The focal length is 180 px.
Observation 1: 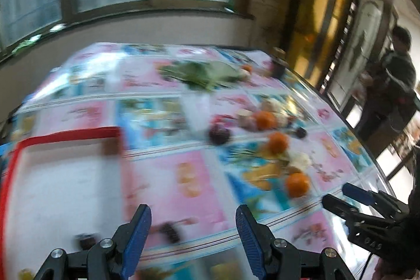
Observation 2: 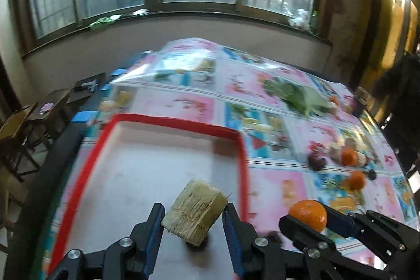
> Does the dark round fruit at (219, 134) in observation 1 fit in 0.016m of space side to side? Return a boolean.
False
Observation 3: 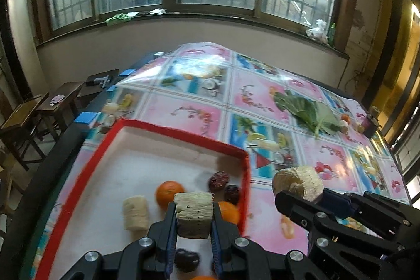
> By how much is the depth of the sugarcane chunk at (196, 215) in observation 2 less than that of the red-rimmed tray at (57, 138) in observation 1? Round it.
0.11m.
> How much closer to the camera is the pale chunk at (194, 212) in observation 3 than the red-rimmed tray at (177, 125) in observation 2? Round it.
0.15m.
